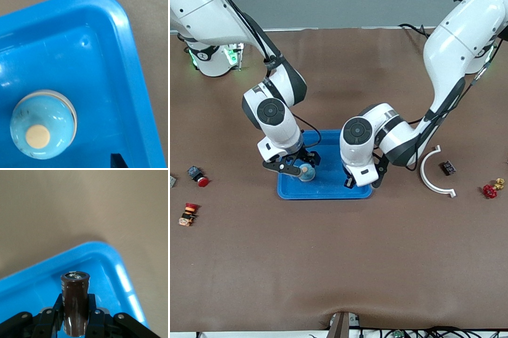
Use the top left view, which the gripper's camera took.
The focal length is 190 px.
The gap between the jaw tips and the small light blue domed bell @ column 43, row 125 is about 3.0 cm.
